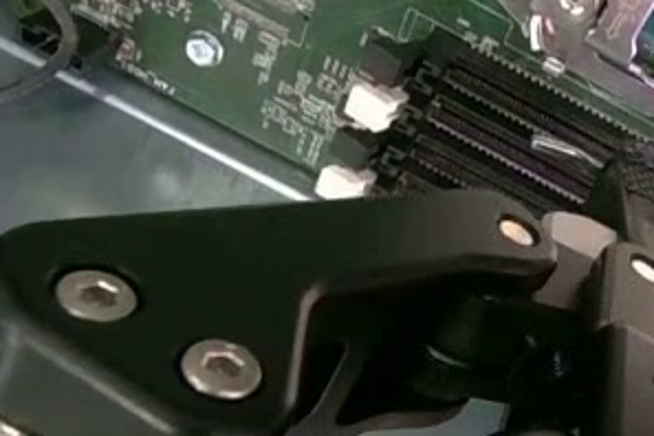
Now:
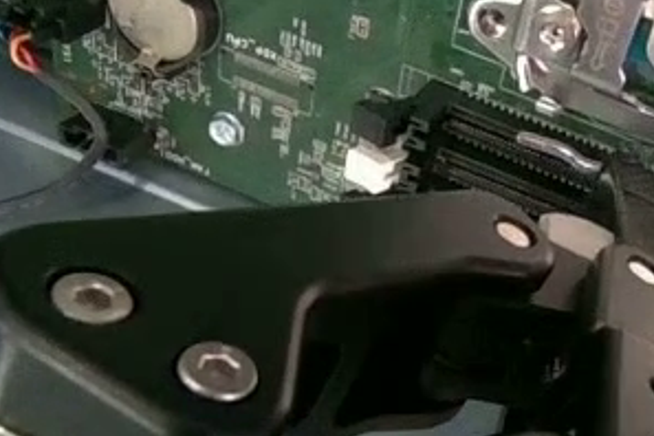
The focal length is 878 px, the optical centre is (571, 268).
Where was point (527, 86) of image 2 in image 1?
[537, 46]
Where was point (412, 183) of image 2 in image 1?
[411, 126]
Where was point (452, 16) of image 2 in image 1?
out of view
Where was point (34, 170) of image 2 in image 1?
out of view
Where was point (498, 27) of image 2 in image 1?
out of view
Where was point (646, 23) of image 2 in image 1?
out of view
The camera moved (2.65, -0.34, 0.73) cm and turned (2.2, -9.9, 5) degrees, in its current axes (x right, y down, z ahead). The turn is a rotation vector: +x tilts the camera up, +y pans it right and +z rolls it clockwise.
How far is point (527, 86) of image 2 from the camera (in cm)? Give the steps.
Match in image 1: (537, 46)
Lens distortion: small
Without the rotation = (537, 46) rotated by (-2.2, 9.9, -5) degrees = (671, 77)
Shift in x = 671 − 527 = 144 px
Pixels from centre = 671 − 571 = 100 px
Depth = (focal length × move right − pixels from centre × move ahead) ÷ shift = (878 × 2.65 − 100 × 0.73) ÷ 144 = (2326.7 − 73) ÷ 144 = 2253.7 ÷ 144 = 15.7 cm
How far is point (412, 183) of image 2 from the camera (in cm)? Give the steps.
Match in image 1: (411, 126)
Lens distortion: small
Without the rotation = (411, 126) rotated by (-2.2, 9.9, -5) degrees = (555, 170)
Shift in x = 555 − 412 = 143 px
Pixels from centre = 555 − 571 = -16 px
Depth = (focal length × move right − pixels from centre × move ahead) ÷ shift = (878 × 2.65 − (-16) × 0.73) ÷ 143 = (2326.7 − (-11.68)) ÷ 143 = 2338.38 ÷ 143 = 16.4 cm
